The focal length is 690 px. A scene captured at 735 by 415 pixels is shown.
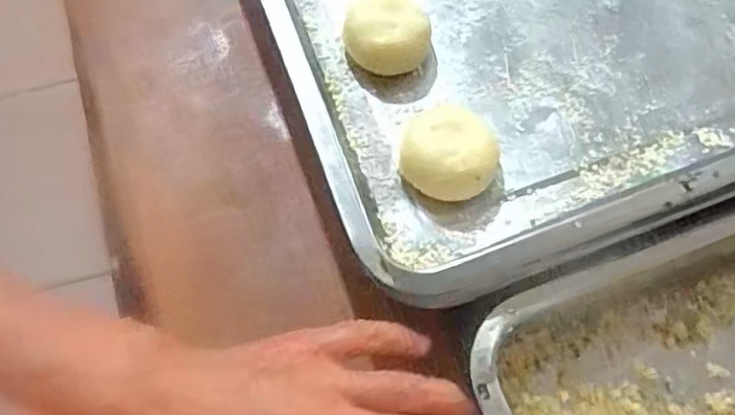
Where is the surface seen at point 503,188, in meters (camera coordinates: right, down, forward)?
(0.076, -0.011, 0.383)

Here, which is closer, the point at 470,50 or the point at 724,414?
the point at 724,414

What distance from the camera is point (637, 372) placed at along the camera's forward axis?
1.177ft

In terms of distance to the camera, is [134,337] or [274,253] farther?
[274,253]

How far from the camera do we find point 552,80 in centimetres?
40.8

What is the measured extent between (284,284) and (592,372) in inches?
7.08

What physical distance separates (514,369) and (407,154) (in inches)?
4.86

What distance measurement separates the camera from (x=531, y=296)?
1.105 feet

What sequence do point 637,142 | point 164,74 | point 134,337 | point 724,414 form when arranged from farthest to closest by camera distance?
point 164,74 > point 637,142 > point 724,414 > point 134,337

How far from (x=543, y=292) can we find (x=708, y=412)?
107mm

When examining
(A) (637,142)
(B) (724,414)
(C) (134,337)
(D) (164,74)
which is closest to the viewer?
(C) (134,337)

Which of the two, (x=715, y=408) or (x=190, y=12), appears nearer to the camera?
(x=715, y=408)

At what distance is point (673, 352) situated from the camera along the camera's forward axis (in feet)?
1.191

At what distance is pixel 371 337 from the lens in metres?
0.310

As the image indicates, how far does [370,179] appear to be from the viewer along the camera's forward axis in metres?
0.383

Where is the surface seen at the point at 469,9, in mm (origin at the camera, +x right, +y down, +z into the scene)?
(65, -126, 437)

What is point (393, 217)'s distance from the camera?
375 mm

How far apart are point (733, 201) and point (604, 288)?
9.0cm

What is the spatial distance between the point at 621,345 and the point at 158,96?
32.7cm

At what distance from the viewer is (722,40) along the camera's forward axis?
417 mm

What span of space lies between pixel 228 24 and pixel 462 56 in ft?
0.561

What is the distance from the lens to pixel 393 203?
0.378 m

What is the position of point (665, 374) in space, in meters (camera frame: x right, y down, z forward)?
(0.156, 0.087, 0.358)
